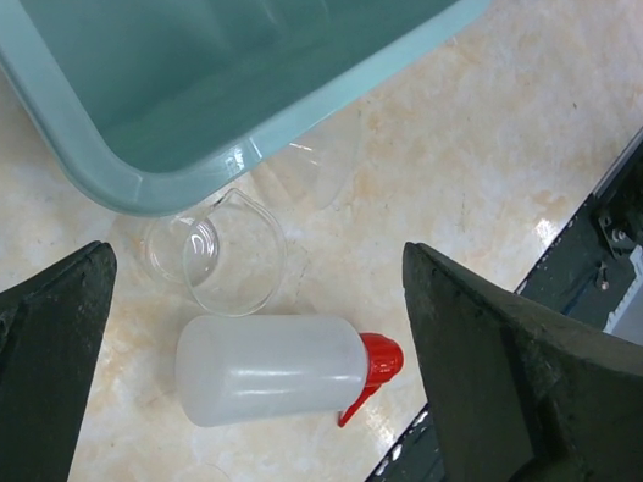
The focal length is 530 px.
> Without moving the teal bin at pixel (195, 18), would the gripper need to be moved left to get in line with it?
Yes.
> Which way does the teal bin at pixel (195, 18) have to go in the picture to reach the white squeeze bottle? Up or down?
Down.
